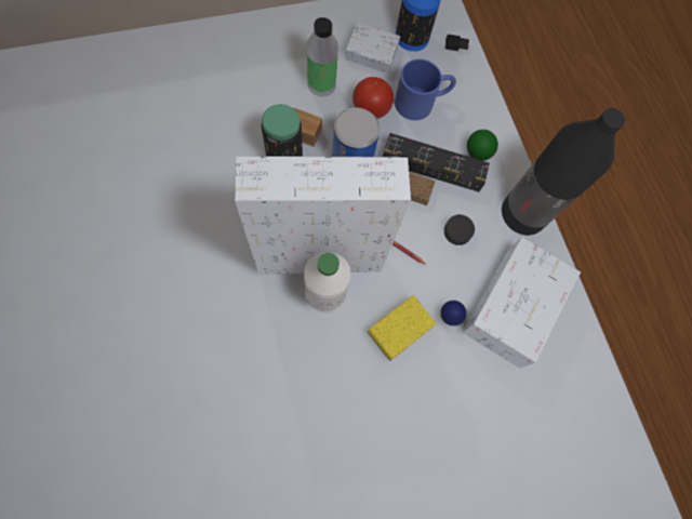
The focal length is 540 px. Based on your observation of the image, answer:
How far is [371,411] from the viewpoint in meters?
0.845

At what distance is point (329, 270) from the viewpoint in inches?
29.17

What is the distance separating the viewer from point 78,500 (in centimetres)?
78.8

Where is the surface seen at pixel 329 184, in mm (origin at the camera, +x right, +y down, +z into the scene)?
(-19, -87, 635)

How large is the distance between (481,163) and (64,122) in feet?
2.374

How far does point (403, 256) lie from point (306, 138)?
0.270 m

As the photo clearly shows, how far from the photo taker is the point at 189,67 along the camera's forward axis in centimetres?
101.7

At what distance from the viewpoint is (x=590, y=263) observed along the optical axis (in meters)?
1.963

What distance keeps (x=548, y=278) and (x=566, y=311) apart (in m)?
0.099

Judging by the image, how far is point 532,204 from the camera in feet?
2.802

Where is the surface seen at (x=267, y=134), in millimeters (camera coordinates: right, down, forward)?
(-122, -197, 867)

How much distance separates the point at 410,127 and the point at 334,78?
0.534ft

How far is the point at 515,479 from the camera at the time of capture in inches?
32.43

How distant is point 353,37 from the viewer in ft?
3.367

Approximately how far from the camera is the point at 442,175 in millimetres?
956

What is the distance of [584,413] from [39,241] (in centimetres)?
91.8

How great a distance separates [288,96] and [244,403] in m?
0.548

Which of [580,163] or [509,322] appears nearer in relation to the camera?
[580,163]

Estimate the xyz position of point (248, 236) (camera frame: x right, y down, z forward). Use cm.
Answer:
(-12.9, -3.1, 73.2)
